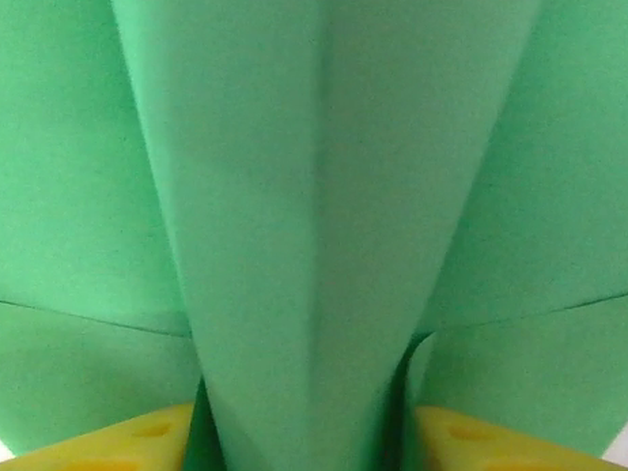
The horizontal and vertical correction to target the green paper located at x=46, y=376 is 4 centimetres left and 1 centimetre up.
